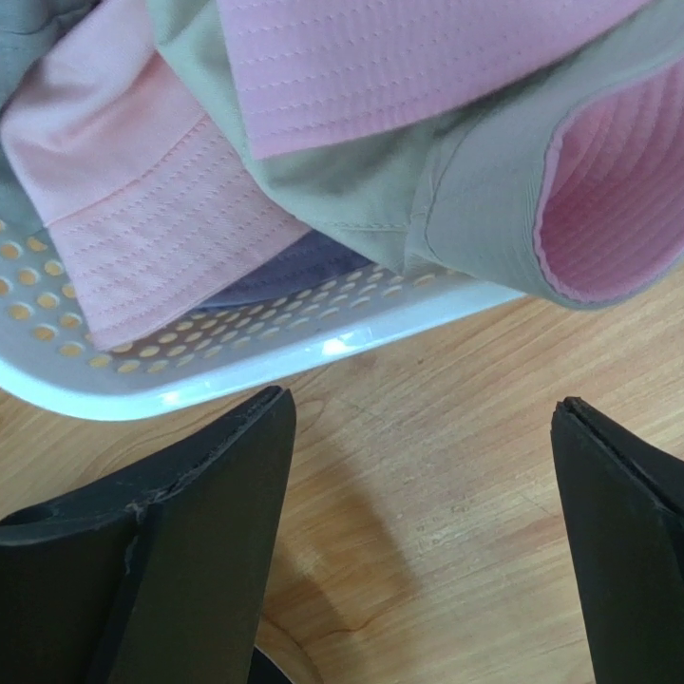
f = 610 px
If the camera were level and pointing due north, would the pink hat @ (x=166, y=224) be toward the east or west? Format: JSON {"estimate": "west"}
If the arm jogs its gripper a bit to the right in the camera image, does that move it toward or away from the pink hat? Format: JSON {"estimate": "away from"}
